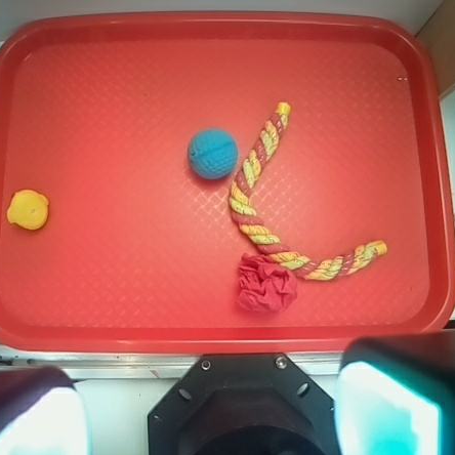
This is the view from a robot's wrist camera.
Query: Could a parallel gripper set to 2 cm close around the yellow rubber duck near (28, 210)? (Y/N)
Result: N
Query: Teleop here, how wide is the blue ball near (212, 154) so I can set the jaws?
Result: ~4 cm
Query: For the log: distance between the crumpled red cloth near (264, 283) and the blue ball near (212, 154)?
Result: ~10 cm
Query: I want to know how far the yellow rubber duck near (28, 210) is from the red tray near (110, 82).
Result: ~13 cm
